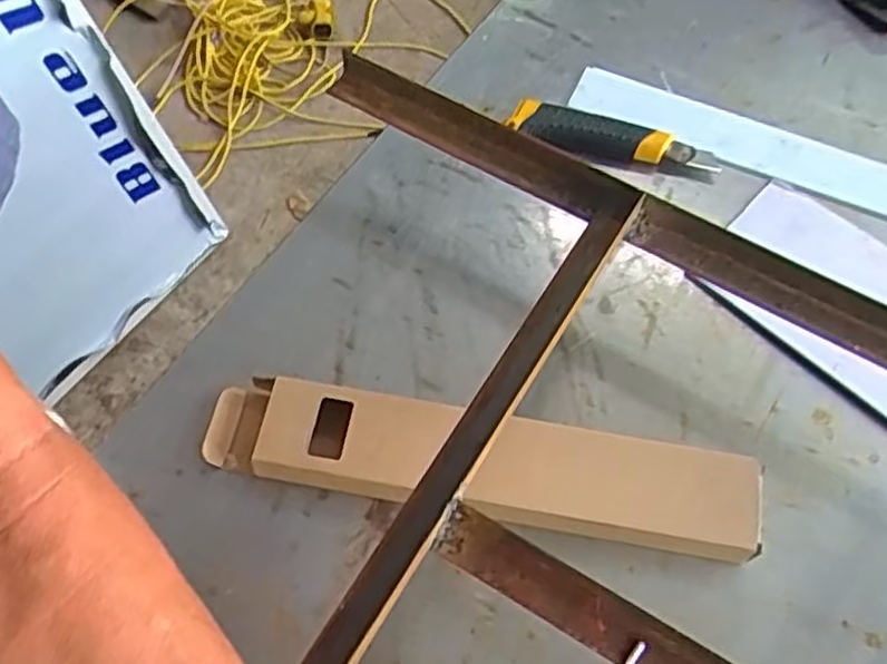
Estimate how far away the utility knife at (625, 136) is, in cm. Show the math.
Edges: (508, 117), (721, 169)
Actual size parallel to the image plane ≈ 17.6 cm
Size in the image = √((721 - 508)² + (169 - 117)²) = 219 px
Focal length ≈ 800 px
Depth = focal length · actual size / size in the image = 800 · 17.6 / 219 = 64.3 cm
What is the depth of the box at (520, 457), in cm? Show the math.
Edges: (213, 414), (762, 515)
Actual size parallel to the image plane ≈ 35.5 cm
Size in the image = √((762 - 213)² + (515 - 414)²) = 558 px
Depth = focal length · actual size / size in the image = 800 · 35.5 / 558 = 50.9 cm
